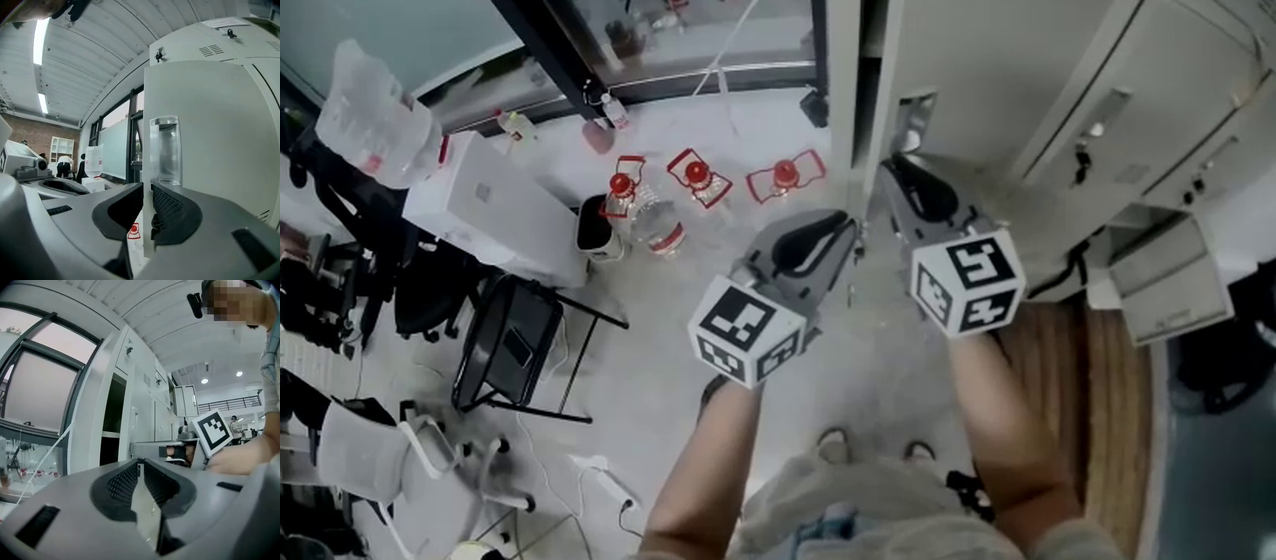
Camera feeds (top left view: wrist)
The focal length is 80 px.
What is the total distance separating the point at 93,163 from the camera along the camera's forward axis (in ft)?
3.770

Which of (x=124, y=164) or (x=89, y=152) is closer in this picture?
(x=89, y=152)

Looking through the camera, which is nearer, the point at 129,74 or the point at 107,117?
the point at 129,74

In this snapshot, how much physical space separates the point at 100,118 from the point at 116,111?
3.188 ft

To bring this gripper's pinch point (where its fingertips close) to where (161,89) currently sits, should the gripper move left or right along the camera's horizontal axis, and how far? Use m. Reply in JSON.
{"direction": "right", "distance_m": 0.032}

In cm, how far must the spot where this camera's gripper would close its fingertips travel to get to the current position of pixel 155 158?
3.4

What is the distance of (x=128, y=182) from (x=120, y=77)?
2.009 meters

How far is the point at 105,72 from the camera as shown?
1411mm

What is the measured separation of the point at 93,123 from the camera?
10.834 ft

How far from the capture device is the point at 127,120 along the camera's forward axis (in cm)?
169.8

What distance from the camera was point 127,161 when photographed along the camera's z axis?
1.465 metres

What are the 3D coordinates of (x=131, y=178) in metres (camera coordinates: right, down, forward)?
(-0.164, 0.702, 1.430)

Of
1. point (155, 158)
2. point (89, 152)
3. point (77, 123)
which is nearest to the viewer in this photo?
point (155, 158)

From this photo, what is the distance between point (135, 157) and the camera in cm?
144.9

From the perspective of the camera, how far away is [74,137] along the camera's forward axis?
3374 millimetres

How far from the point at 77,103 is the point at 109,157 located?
212.8 centimetres

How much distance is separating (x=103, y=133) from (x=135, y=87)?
1572mm

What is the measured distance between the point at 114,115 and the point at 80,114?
1.990m

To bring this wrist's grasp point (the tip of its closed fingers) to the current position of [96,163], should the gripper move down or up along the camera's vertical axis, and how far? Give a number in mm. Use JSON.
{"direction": "down", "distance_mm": 301}

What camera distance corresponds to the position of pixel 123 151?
1630 millimetres

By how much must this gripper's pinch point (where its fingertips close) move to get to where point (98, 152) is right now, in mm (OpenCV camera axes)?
(-655, 135, 1134)

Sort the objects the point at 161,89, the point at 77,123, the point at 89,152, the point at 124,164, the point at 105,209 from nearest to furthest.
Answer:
1. the point at 105,209
2. the point at 161,89
3. the point at 89,152
4. the point at 124,164
5. the point at 77,123

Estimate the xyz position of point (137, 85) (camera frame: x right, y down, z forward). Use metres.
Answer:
(-0.060, -1.121, 1.555)

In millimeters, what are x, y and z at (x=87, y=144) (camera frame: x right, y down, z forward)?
(-2165, 159, 3140)

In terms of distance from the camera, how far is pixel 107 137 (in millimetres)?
2190

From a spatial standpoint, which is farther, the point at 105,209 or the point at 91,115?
the point at 91,115

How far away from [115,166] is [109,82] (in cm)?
193.2
